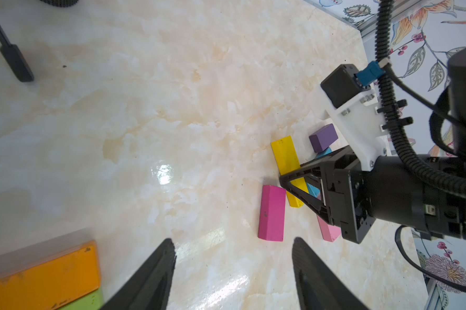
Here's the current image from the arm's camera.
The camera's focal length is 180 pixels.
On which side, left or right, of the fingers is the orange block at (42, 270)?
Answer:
left
